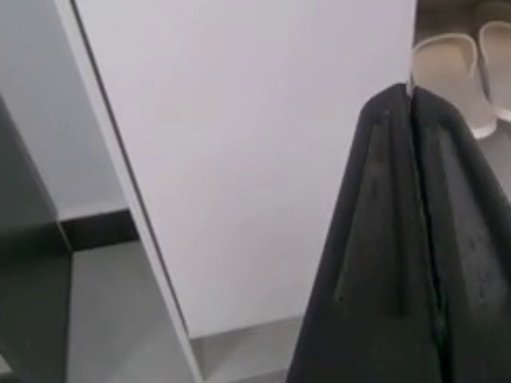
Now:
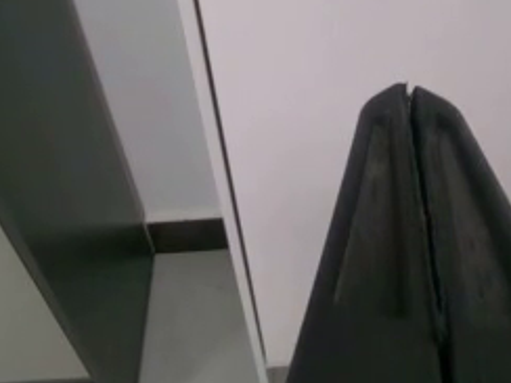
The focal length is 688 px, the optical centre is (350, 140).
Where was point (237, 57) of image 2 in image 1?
[110, 23]
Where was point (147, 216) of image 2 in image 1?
[60, 214]
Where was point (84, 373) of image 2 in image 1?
[7, 368]
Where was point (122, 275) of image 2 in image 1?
[40, 273]
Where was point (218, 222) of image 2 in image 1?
[126, 213]
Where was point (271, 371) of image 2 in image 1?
[196, 345]
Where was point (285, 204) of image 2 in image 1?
[180, 167]
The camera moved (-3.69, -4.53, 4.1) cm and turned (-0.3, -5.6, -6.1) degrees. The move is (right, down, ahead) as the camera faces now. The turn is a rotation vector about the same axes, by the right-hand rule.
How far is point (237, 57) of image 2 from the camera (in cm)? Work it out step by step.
Same point in image 1: (110, 23)
Lens distortion: small
Without the rotation = (110, 23) rotated by (0.3, 5.6, 6.1) degrees = (196, 2)
Disparity in y = 2 - 57 = -55 px
Pixels from centre = 2 - 140 = -138 px
Depth = (focal length * move down - pixels from centre * move ahead) / disparity = (688 * (-4.53) - (-138) * 4.1) / (-55) = (-3116.64 - (-565.8)) / (-55) = -2550.84 / (-55) = 46.4 cm
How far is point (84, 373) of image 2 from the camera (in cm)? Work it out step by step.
Same point in image 1: (7, 368)
Lens distortion: small
Without the rotation = (7, 368) rotated by (0.3, 5.6, 6.1) degrees = (67, 322)
Disparity in y = 322 - 373 = -51 px
Pixels from centre = 322 - 140 = 182 px
Depth = (focal length * move down - pixels from centre * move ahead) / disparity = (688 * (-4.53) - 182 * 4.1) / (-51) = (-3116.64 - 746.2) / (-51) = -3862.84 / (-51) = 75.7 cm
